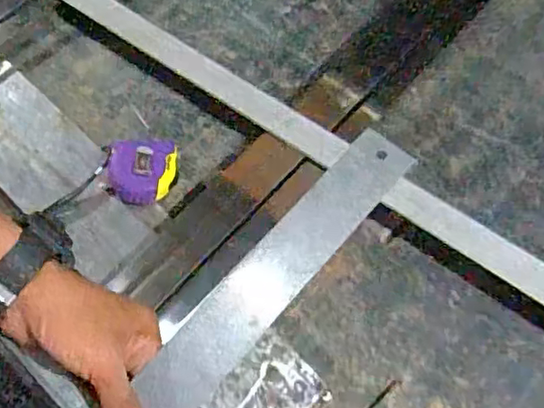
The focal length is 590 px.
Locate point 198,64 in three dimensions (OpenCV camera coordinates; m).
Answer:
(-0.085, -0.161, 0.664)

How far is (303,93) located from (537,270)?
0.302 m

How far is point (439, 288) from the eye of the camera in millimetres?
645

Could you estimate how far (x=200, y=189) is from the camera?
0.640 metres

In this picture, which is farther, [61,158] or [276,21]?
[276,21]

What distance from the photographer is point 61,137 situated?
24.80 inches

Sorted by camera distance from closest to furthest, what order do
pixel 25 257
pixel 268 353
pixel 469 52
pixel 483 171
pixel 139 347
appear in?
pixel 25 257, pixel 139 347, pixel 268 353, pixel 483 171, pixel 469 52

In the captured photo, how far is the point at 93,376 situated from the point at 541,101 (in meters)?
0.649

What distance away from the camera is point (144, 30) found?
26.39 inches

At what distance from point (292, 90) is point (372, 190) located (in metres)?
0.293

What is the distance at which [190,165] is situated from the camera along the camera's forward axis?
0.658 meters

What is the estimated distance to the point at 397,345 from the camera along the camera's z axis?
61.4cm

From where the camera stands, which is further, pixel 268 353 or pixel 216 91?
pixel 216 91

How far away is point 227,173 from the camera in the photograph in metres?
0.650

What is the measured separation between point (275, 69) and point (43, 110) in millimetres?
292

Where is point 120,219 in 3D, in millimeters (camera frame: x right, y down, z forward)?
(-162, 17, 607)

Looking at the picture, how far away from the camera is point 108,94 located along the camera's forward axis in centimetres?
67.3

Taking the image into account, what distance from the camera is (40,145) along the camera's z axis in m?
0.620

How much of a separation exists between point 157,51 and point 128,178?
0.539 feet

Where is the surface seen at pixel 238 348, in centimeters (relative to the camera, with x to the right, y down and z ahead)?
(-2.5, 9.8, 41.1)

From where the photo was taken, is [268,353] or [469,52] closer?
[268,353]

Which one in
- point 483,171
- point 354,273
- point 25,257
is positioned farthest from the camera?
point 483,171

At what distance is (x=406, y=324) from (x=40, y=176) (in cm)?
40.3
